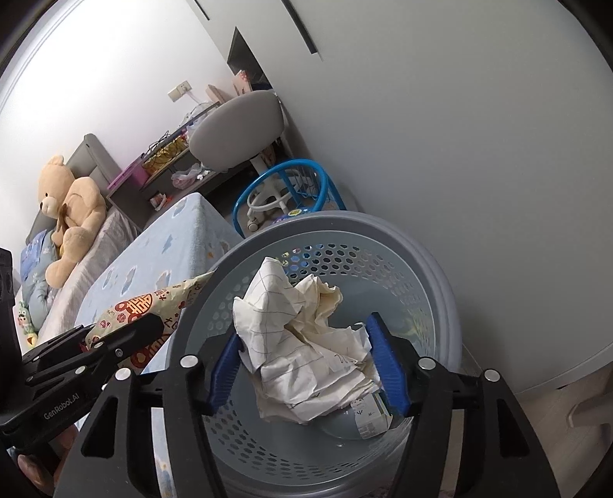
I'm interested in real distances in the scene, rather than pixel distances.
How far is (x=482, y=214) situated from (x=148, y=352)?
32.4 centimetres

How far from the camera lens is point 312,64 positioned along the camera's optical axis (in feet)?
1.133

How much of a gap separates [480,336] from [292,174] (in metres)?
1.004

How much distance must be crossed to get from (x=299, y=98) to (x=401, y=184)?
390mm

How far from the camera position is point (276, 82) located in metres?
0.624

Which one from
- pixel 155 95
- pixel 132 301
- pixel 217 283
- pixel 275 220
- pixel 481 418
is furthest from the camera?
pixel 155 95

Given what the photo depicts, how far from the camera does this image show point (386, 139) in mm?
313

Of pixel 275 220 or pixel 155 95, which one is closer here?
pixel 275 220

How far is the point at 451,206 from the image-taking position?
257 millimetres

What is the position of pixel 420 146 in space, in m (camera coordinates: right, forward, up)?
(0.140, 0.250, 0.127)

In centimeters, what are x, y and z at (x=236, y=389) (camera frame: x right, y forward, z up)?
(-8.6, 24.5, -17.1)

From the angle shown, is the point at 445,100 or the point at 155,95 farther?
the point at 155,95

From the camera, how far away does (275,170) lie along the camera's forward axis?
2.421 feet

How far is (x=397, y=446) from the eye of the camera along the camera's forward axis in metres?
0.083

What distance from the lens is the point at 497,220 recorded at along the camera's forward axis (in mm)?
185

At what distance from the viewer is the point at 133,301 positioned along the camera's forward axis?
0.418 feet

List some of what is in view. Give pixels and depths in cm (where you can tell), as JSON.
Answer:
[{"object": "teddy bear", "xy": [67, 213]}, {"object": "basket", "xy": [423, 268], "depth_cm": 14.7}]

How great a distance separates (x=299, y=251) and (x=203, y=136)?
650 millimetres
